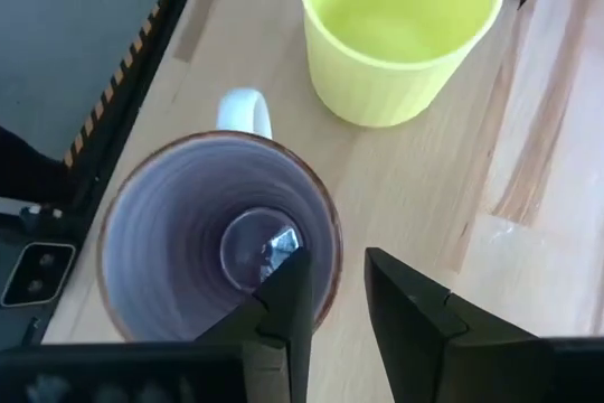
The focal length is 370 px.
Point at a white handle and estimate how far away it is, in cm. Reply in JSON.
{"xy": [243, 115], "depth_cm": 15.4}
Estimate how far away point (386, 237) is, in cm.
23.6
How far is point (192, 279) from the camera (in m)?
0.174
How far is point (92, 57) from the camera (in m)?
1.296
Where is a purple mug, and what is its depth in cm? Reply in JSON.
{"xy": [163, 274], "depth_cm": 15.3}
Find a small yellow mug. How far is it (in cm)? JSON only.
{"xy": [389, 46], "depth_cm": 26.3}
